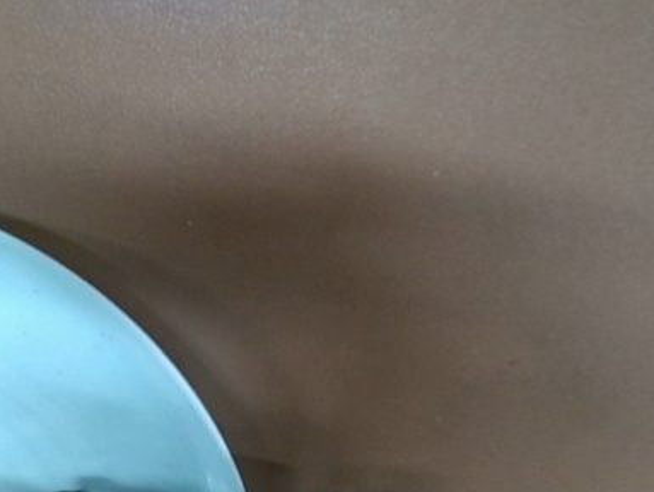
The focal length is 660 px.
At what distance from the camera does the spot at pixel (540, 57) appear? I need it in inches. I'd estimate 5.7 inches.
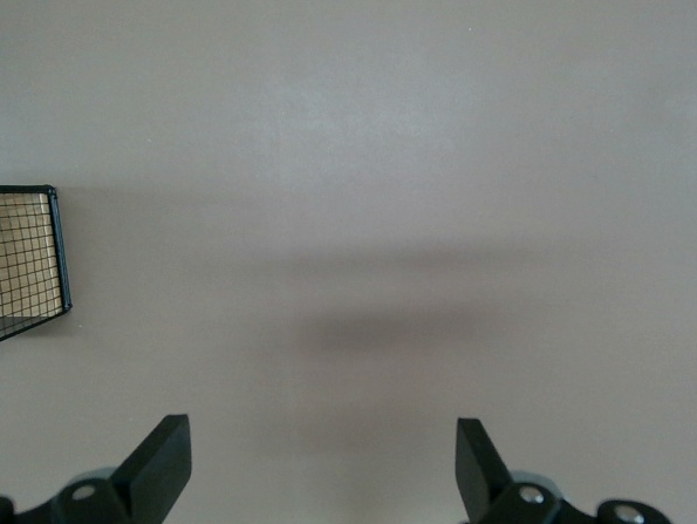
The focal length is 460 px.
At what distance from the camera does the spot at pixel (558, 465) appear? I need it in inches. I'd estimate 23.2 inches.
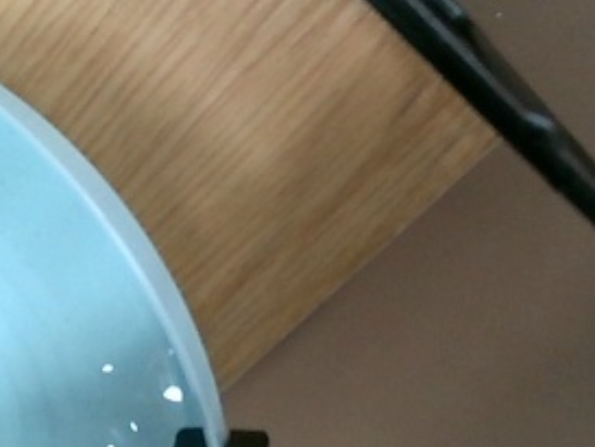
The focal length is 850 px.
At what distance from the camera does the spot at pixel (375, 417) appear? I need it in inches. I'd estimate 16.5 inches.
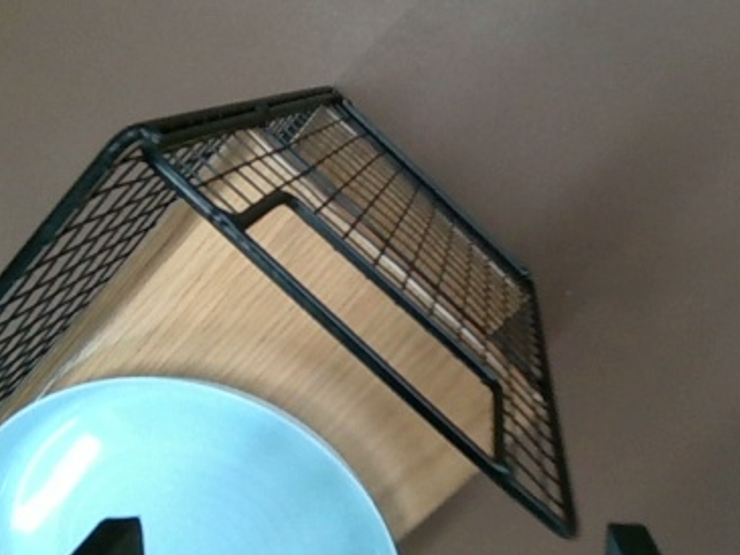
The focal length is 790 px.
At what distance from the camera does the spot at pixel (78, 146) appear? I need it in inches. I'd estimate 18.3 inches.
